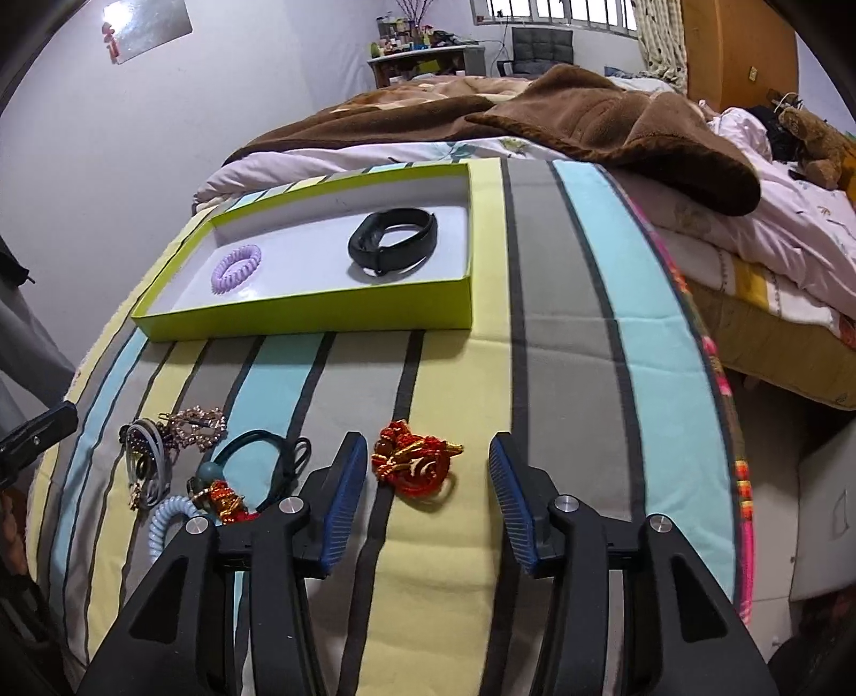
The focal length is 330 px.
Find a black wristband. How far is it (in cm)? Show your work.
Location: (367, 252)
Edges: (348, 251), (436, 229)
Apparent size = sqrt((436 - 348)^2 + (251 - 229)^2) = 91 px
Physical size: about 5.8 cm
Depth = focal length * physical size / apparent size = 330 * 5.8 / 91 = 21.0 cm
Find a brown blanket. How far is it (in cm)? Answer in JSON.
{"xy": [572, 110], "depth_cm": 42.2}
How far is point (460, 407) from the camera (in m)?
0.143
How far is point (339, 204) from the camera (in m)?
0.267
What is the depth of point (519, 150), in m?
0.420
